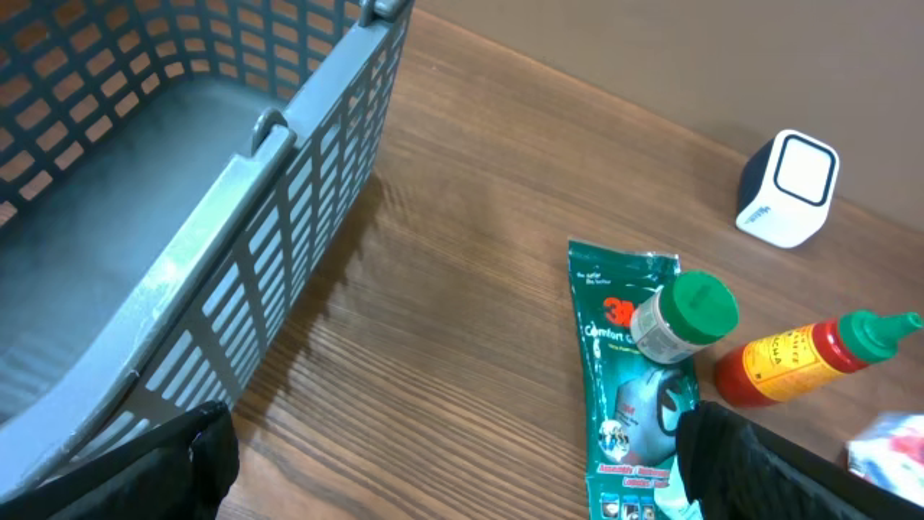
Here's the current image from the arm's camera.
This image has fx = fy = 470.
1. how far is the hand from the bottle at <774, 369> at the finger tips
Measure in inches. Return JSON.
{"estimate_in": 17.2}
